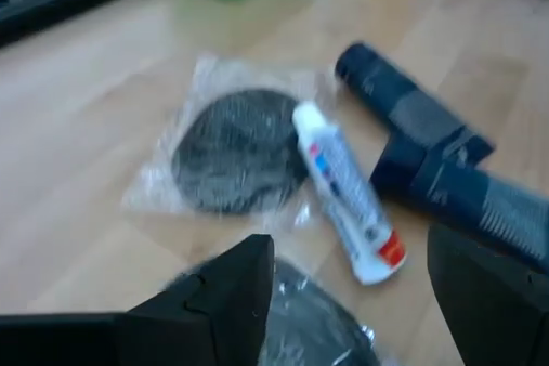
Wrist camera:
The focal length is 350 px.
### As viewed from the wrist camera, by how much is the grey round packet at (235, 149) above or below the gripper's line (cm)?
Up by 0.6 cm

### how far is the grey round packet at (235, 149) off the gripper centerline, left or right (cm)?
Left by 5.4 cm

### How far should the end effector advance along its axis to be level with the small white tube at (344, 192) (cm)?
4.3 cm

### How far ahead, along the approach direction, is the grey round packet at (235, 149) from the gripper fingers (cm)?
8.5 cm

